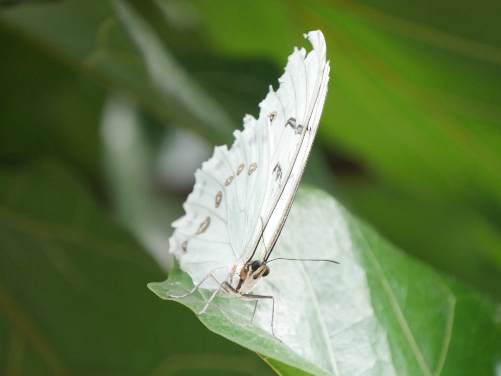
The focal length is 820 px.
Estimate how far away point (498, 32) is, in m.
0.229
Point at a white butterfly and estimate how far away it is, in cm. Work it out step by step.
Pixel: (252, 183)
Opposite edges: (199, 313), (322, 35)
Size in the image = sqrt((322 - 199)^2 + (313 - 35)^2) = 304 px
True size: about 7.2 cm
Distance from the camera = focal length * true size / size in the image = 820 * 7.2 / 304 = 19.4 cm
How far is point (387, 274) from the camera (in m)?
0.192
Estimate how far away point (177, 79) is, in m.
0.222
